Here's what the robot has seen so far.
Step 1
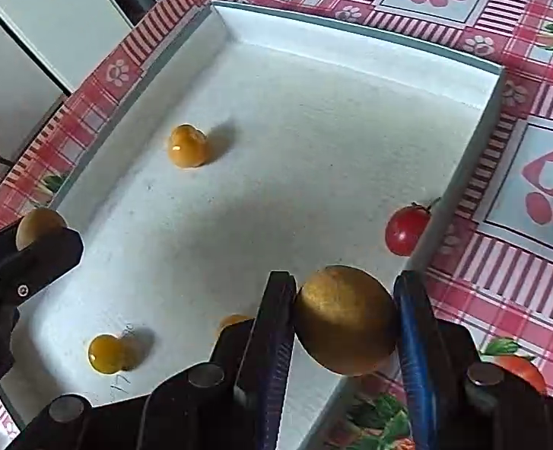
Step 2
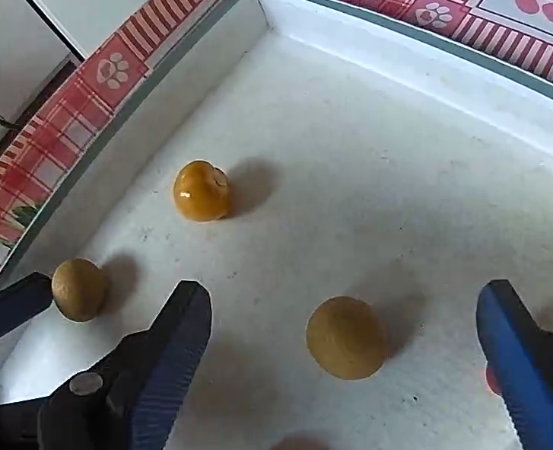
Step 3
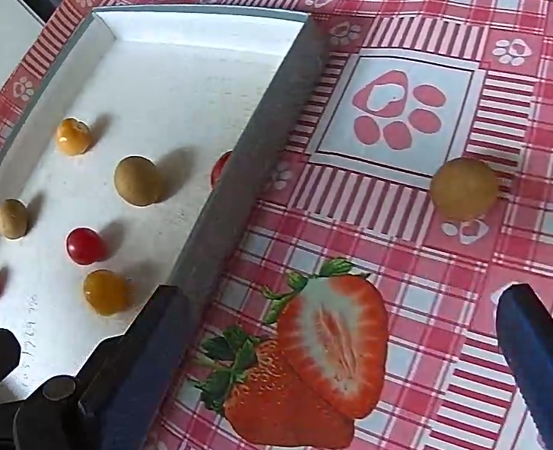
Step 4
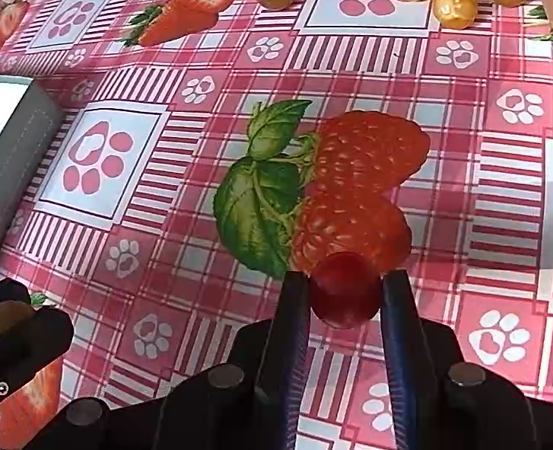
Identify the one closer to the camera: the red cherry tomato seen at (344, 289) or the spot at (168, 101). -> Closer: the red cherry tomato seen at (344, 289)
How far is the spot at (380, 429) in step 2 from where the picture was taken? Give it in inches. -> Close to 5.8 in.
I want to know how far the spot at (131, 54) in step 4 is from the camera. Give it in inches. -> About 10.7 in from the camera.
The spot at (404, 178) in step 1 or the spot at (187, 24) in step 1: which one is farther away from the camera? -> It would be the spot at (187, 24) in step 1.
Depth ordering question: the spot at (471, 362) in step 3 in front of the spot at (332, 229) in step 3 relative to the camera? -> Yes.
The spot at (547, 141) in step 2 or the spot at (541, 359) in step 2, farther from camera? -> The spot at (547, 141) in step 2 is further away.
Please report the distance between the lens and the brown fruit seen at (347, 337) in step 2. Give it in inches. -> Maybe 5.6 in.
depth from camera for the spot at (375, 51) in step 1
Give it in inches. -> Roughly 9.6 in.
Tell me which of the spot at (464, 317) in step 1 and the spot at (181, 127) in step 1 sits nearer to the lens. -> The spot at (464, 317) in step 1 is nearer.
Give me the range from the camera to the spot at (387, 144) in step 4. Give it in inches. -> That's 7.2 in.
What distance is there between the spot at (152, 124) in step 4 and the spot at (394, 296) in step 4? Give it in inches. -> Around 6.8 in.
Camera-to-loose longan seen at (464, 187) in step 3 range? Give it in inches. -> It's about 6.5 in away.
